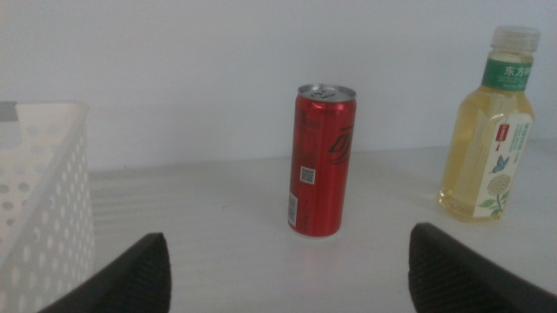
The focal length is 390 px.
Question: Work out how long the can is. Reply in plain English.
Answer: That's around 15.0 cm.

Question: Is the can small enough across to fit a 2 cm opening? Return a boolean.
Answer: false

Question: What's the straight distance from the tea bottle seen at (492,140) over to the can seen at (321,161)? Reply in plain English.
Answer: Around 17.9 cm, point to point.

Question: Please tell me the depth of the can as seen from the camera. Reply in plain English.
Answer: Depth: 35.5 cm.

